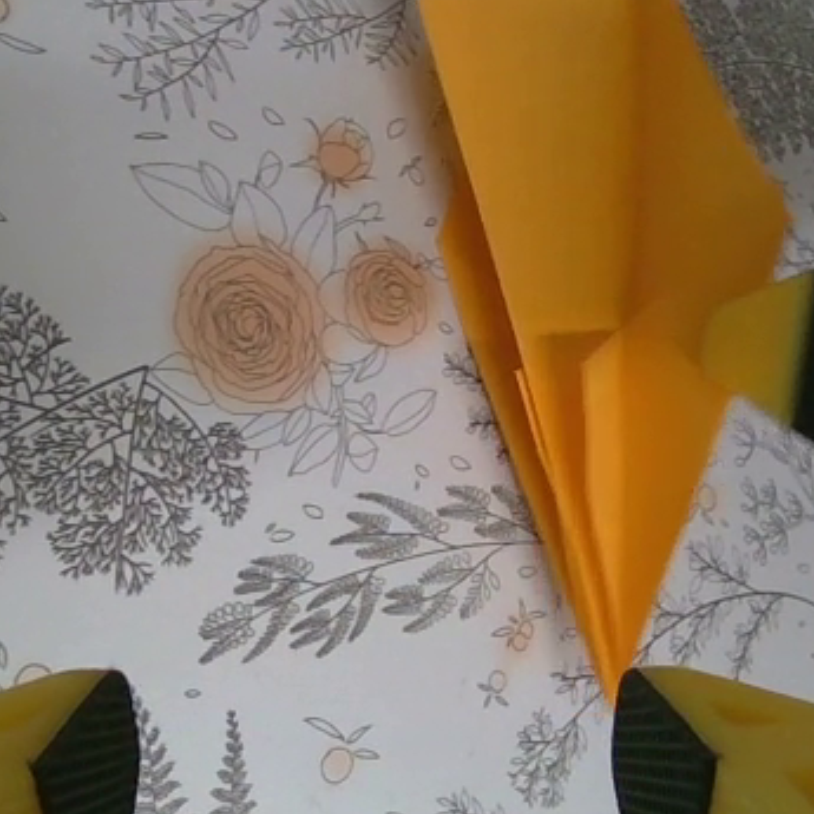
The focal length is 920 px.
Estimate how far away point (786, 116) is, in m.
0.378
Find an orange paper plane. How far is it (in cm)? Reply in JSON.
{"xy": [614, 208], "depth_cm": 25.9}
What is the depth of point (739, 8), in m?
0.370
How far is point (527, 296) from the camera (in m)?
0.249
